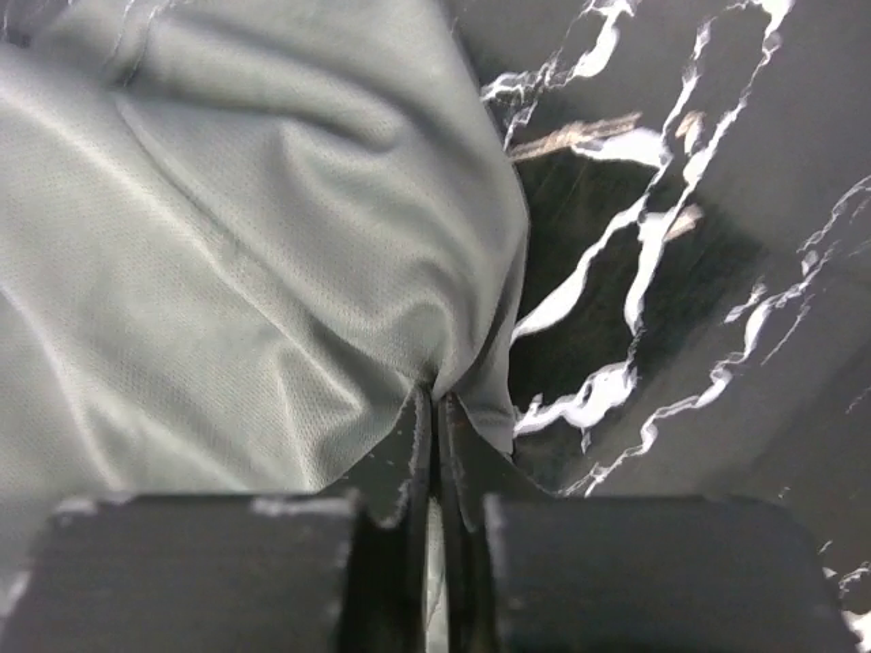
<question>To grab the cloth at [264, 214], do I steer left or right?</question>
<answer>Hmm, left.</answer>
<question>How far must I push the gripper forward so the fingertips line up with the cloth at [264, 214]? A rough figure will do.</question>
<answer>About 3 cm, forward only.</answer>
